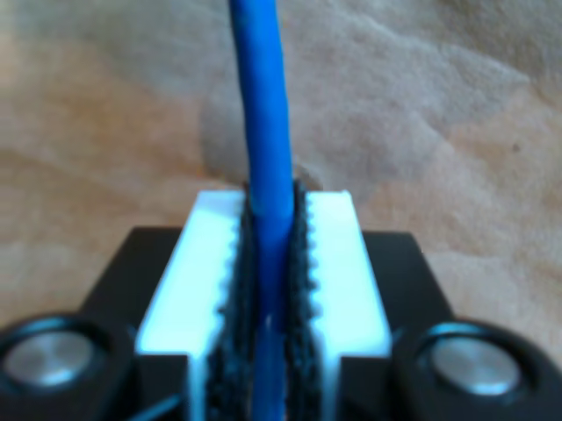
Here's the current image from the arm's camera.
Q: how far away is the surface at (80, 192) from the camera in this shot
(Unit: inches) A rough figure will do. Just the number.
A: 7
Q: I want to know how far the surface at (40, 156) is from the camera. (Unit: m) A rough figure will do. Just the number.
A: 0.19
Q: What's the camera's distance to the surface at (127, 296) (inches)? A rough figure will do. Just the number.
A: 3
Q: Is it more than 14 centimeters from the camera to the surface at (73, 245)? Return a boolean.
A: True
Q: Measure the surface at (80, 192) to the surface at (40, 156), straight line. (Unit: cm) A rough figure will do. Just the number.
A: 2
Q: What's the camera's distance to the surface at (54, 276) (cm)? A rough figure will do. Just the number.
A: 19
